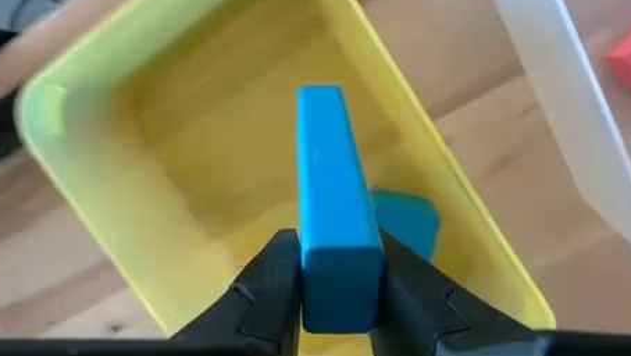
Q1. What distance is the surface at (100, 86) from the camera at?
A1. 195 millimeters

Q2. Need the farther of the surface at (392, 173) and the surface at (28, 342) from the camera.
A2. the surface at (392, 173)

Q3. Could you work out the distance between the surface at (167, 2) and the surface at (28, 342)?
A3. 153 millimeters

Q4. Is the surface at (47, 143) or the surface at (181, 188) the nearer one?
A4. the surface at (47, 143)

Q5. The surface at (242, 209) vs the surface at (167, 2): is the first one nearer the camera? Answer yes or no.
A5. no

